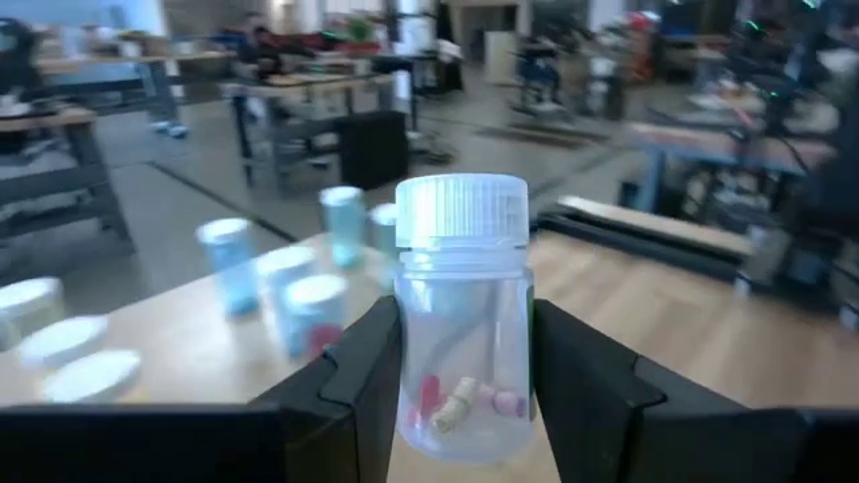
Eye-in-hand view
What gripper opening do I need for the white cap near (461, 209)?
about 1.6 cm
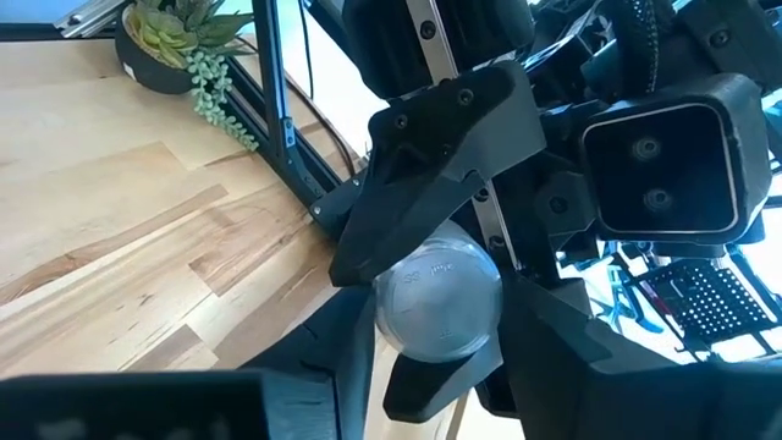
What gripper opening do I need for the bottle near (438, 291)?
about 3.2 cm
